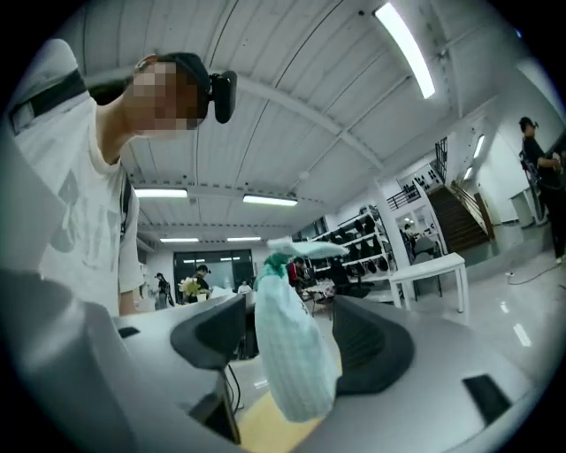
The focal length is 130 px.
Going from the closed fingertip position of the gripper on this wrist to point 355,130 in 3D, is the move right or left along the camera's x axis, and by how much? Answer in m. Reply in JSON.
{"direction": "right", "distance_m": 1.158}

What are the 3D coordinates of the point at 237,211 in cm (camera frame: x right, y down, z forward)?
(-134.4, -54.1, 357.5)

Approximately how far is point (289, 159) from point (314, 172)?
0.710m

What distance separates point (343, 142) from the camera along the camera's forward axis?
1.962m

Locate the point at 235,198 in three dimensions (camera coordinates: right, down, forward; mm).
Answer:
(-1072, -682, 2719)

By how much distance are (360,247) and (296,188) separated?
6.551 feet

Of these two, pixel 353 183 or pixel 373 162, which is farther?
pixel 353 183

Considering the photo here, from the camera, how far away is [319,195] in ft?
11.815

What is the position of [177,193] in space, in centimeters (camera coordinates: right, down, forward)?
(-181.0, -62.1, 182.6)

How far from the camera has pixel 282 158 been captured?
7.163ft

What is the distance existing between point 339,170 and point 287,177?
3.807 feet

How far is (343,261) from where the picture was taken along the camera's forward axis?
294.1cm

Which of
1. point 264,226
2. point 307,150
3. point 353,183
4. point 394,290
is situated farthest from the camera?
point 264,226

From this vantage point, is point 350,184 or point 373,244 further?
point 350,184

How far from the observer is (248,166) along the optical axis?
2.213 m

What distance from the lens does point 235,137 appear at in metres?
1.615

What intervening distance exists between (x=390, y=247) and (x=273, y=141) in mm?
3023

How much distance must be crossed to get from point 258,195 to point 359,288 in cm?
270.0

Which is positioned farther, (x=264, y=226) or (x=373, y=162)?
(x=264, y=226)

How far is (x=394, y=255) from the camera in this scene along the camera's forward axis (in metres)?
2.322

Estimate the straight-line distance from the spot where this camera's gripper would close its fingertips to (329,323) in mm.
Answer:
2823

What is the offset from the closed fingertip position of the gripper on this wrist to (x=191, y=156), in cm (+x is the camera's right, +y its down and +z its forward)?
(-146.5, -121.6, 156.4)

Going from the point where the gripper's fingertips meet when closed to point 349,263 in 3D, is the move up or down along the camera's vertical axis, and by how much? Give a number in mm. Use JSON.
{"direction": "down", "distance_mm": 668}

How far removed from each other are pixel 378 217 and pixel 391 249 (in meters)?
0.780

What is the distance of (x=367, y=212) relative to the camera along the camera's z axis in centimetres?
238.4

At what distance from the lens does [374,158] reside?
2.145 metres

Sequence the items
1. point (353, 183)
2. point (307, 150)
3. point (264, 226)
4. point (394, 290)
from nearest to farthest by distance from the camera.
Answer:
1. point (394, 290)
2. point (307, 150)
3. point (353, 183)
4. point (264, 226)
